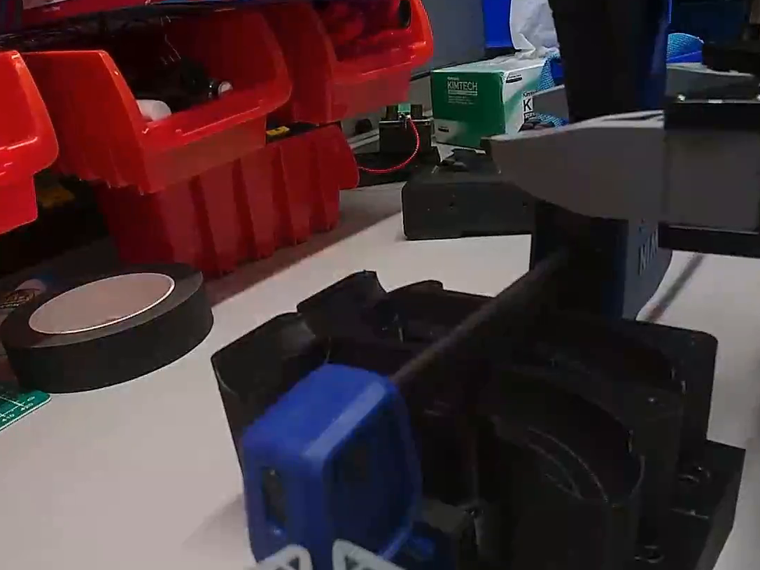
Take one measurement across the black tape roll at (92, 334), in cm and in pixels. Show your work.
Actual span ≈ 10.4 cm
Edge pixels: (8, 358), (209, 300)
Span in pixels = √((209 - 8)² + (358 - 300)²) = 209 px
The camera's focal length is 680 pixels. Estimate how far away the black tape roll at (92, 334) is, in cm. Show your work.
Depth = focal length × actual span / span in pixels = 680 × 10.4 / 209 = 33.8 cm
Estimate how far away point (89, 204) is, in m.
0.566
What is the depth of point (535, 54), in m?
0.640
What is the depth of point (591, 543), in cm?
13.7
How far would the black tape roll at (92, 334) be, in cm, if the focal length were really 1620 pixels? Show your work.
Depth = focal length × actual span / span in pixels = 1620 × 10.4 / 209 = 80.6 cm
